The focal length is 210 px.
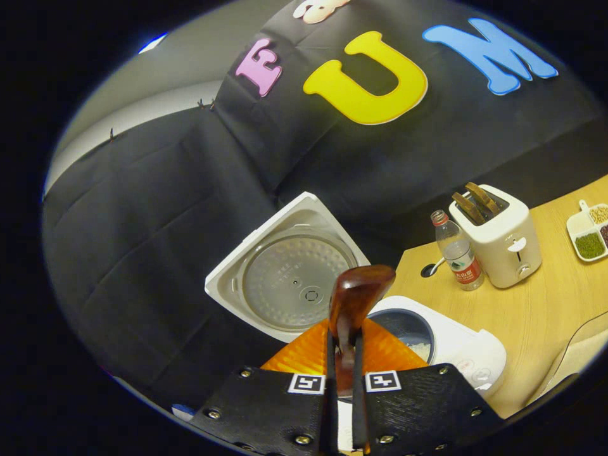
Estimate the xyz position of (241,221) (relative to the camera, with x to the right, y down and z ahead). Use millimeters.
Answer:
(-277, -33, 873)

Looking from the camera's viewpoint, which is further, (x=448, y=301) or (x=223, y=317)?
(x=223, y=317)

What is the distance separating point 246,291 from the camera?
279 mm

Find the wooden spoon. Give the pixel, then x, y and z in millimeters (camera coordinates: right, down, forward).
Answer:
[353,301], at (21, 37, 83)

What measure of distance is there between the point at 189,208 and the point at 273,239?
73.0cm

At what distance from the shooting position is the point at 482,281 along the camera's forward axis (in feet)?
1.000

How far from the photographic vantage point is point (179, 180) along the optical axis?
80.6cm

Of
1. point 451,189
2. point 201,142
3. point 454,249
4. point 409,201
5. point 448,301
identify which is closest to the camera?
point 454,249

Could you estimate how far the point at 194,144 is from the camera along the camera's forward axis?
2.817 feet

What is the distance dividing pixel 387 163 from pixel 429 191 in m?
0.153

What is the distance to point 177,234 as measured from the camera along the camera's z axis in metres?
0.765

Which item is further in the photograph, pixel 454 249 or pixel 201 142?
pixel 201 142

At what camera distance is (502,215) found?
22.3cm

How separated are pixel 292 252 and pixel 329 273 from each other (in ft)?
0.229

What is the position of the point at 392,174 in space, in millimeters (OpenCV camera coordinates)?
(253, -180, 535)

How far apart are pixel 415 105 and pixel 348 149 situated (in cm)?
25.9

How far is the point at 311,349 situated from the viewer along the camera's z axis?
0.305 ft

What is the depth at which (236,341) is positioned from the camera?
79.4cm

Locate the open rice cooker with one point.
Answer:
(455, 346)
